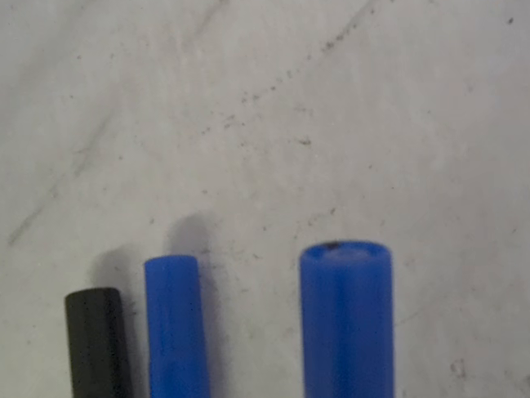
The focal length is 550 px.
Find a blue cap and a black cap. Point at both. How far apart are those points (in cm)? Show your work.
Blue cap: at (344, 270), depth: about 6.7 cm
Black cap: at (93, 308), depth: about 13.6 cm
Gap across the image: about 6.4 cm
Depth gap = 13.6 - 6.7 = 6.9 cm
Distance = sqrt(gap across the image^2 + depth gap^2) = sqrt(6.4^2 + 6.9^2) = 9.4 cm
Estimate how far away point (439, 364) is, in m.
0.12
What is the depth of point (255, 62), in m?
0.15
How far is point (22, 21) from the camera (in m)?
0.17
